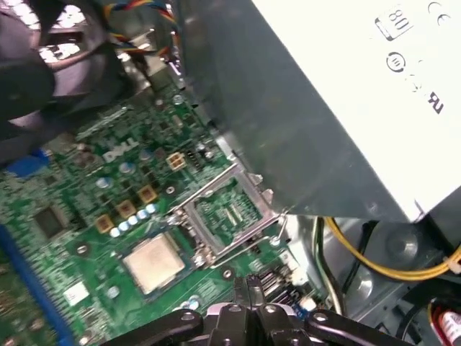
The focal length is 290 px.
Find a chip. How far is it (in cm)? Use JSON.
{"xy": [154, 263], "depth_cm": 20.2}
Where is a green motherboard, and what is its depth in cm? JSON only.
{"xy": [95, 230], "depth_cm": 20.6}
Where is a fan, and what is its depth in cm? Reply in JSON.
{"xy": [48, 97], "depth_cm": 13.2}
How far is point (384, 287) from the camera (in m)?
0.231
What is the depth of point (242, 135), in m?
0.182
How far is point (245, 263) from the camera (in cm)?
21.4
